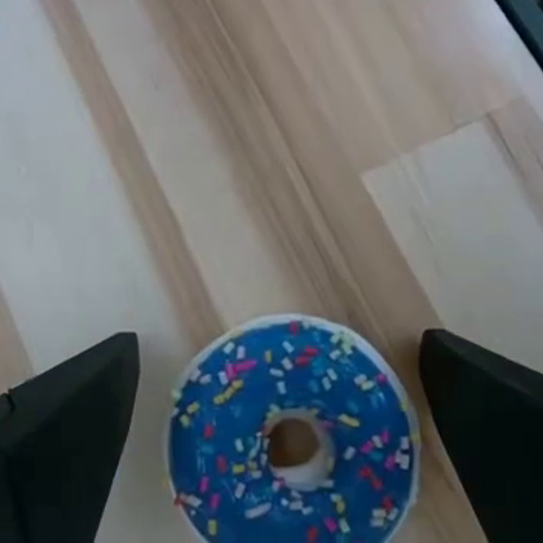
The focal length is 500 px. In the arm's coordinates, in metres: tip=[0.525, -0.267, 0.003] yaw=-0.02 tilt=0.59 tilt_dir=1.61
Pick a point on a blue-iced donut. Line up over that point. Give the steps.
Blue-iced donut: at (289, 435)
Spot straight below the gripper: (284, 358)
Error right in the picture ≈ -0.001 m
Error up in the picture ≈ -0.015 m
Picture right, in the arm's axes = (cos(yaw), sin(yaw)) = (cos(-0.02), sin(-0.02)) = (1.000, -0.020)
Picture up, in the arm's axes = (-sin(yaw), cos(yaw)) = (0.020, 1.000)
Move = error right × picture right + error up × picture up = -0.001 × (1.000, -0.020) + (-0.015) × (0.020, 1.000) = (-0.001, -0.015) m
New position = tip + move = (0.525, -0.267) + (-0.001, -0.015) = (0.524, -0.282) m
Distance to move = √((-0.001)² + (-0.015)²) = 0.015 m
Lined up already (within 0.02 m)? 0.015 < 0.02, so yes
